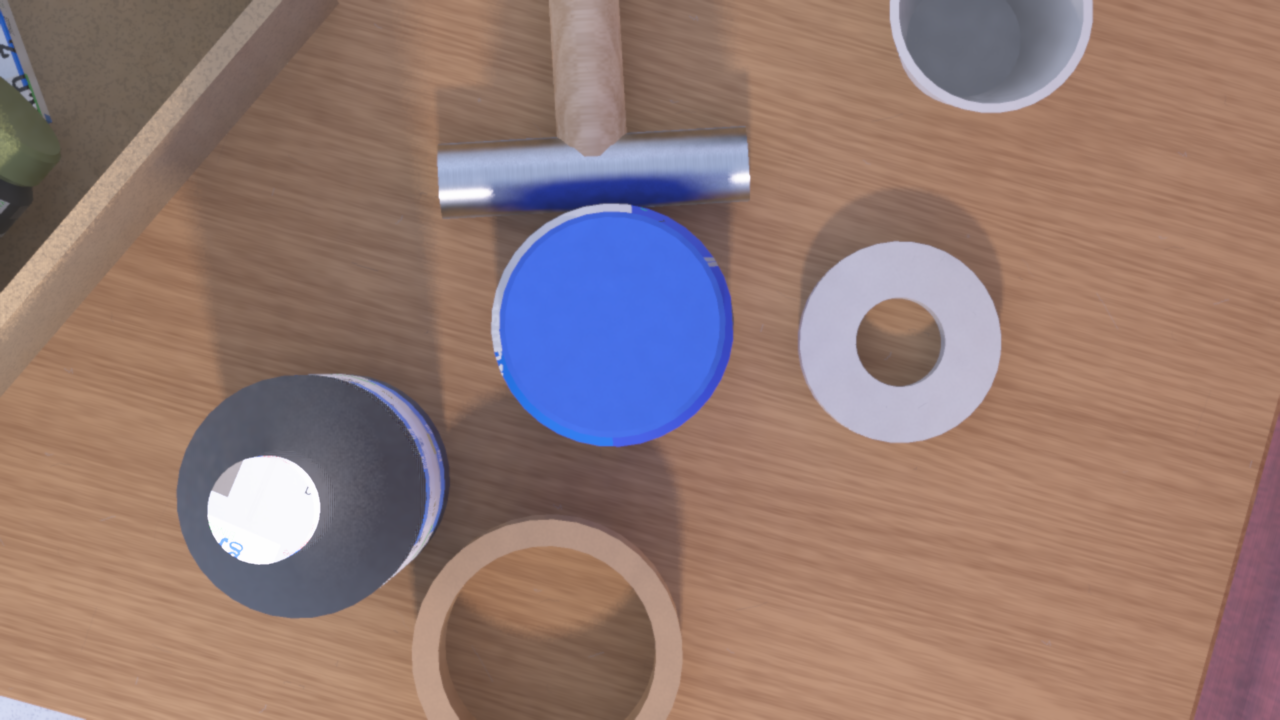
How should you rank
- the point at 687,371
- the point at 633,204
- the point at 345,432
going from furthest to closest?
the point at 633,204 > the point at 687,371 > the point at 345,432

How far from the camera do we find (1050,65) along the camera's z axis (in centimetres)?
128.2

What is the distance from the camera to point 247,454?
3.704 ft

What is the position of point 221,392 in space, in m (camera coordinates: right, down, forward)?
(-0.151, 0.012, 1.361)

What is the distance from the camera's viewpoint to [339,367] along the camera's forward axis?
53.60 inches

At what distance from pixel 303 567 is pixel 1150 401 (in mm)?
368

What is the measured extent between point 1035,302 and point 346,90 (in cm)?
26.0

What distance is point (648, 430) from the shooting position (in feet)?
4.15

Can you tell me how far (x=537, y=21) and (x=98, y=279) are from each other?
18.3cm

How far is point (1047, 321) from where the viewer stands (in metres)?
1.36

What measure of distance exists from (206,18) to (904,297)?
0.27m

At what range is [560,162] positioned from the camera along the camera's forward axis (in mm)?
1335

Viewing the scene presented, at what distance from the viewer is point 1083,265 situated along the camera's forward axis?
1.36 metres

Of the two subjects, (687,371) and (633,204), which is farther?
(633,204)

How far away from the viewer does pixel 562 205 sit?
1342mm

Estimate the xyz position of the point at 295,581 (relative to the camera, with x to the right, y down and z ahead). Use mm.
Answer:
(-105, 67, 1145)
